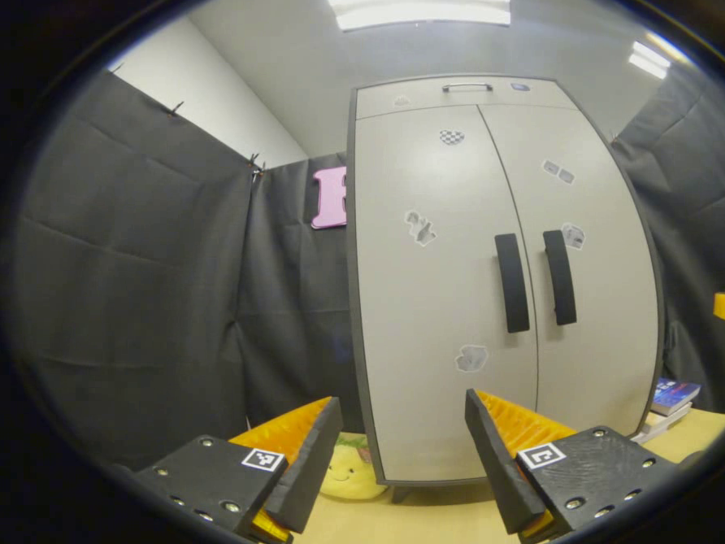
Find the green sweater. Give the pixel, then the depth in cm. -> No green sweater in view.
